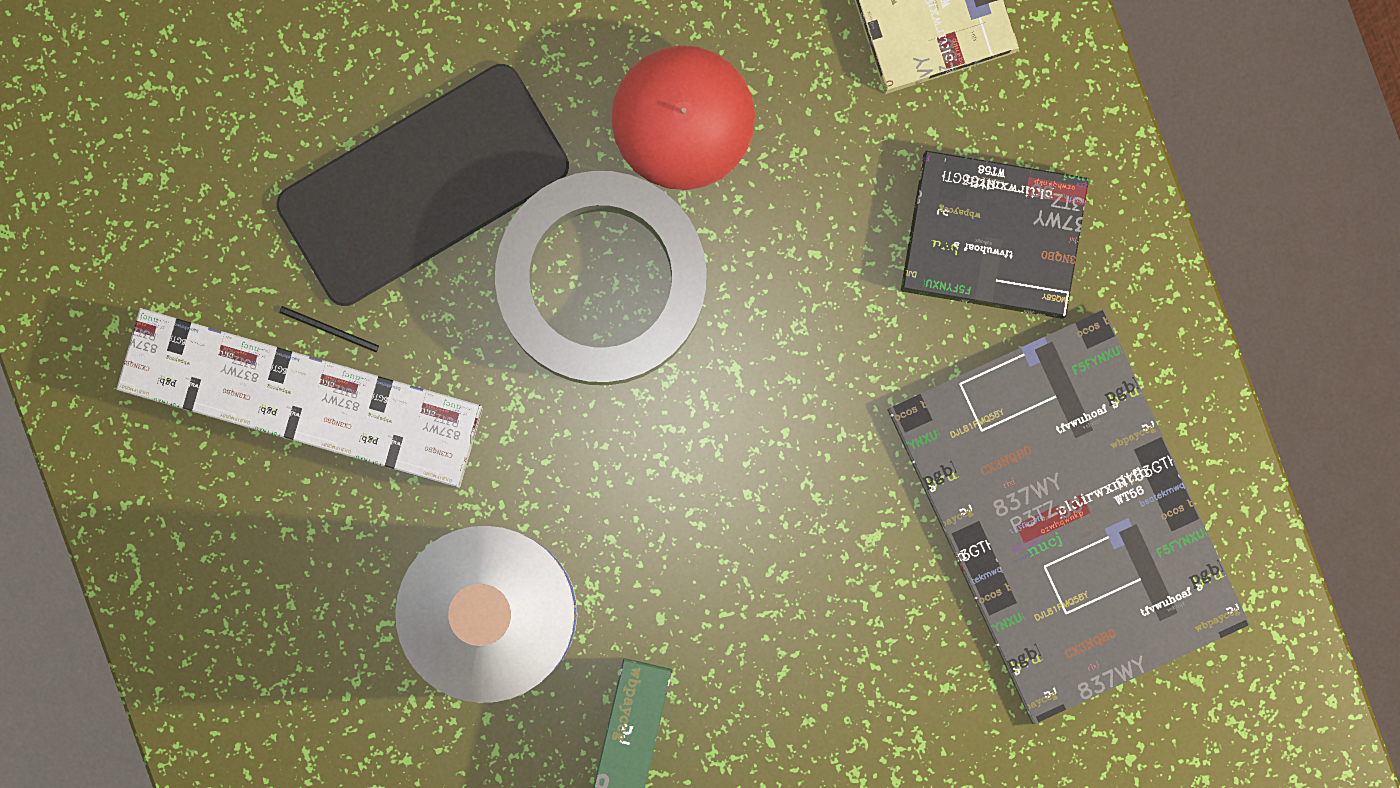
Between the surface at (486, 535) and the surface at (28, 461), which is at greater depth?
The farther one is the surface at (28, 461).
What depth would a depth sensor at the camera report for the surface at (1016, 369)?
It's 2.94 meters away.
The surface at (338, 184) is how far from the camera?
2.95 meters, roughly.
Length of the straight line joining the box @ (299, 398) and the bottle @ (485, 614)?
About 0.31 meters, straight-line.
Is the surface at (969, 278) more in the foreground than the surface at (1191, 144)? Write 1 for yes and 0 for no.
1
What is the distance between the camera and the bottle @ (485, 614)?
Looks like 2.64 meters.
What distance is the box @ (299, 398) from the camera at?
Approximately 2.91 meters.
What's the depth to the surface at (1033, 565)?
The camera is 2.94 meters from the surface at (1033, 565).
